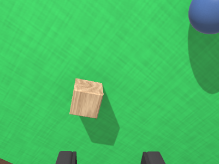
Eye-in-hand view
* **the ball at pixel column 217, row 6 left or right of hand:** right
* **tool tip to the block at pixel column 86, row 98 along axis (cm):** 9.3
* **end effector approach distance the ball at pixel column 217, row 6 (cm):** 8.9
* **the block at pixel column 86, row 98 L-R distance from jaws (cm; count right as positive):** -1.7
